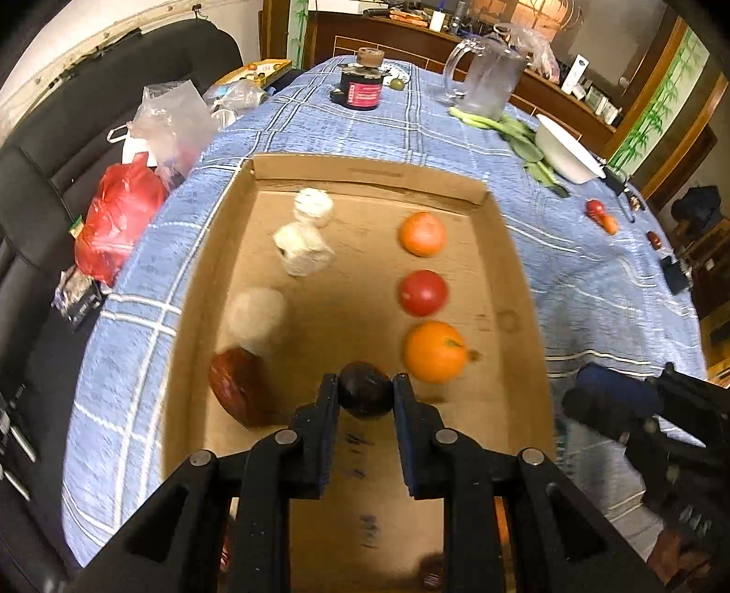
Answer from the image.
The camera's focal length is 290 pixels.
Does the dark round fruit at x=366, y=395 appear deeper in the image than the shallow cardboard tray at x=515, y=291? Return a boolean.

False

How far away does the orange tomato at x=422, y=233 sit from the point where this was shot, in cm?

Estimated at 19.5 centimetres.

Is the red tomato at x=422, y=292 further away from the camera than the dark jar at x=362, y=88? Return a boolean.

False

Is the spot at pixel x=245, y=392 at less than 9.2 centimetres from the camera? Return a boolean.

False

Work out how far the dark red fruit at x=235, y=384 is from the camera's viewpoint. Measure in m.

It's 0.125 metres away.

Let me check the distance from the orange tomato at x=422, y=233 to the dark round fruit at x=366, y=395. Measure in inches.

Around 5.0 inches.

